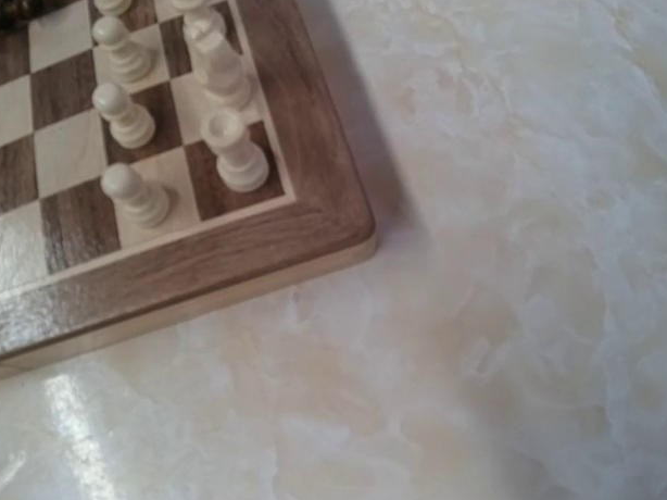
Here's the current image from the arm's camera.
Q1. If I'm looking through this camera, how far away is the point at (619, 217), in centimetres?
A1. approximately 19.7 cm

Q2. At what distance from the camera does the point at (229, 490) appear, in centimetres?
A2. approximately 18.2 cm

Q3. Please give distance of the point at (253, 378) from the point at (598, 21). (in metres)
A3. approximately 0.210 m

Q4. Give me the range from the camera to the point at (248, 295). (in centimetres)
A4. approximately 19.5 cm

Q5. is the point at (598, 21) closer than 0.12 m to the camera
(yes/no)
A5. no

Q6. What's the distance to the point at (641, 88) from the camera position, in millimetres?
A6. approximately 212 mm

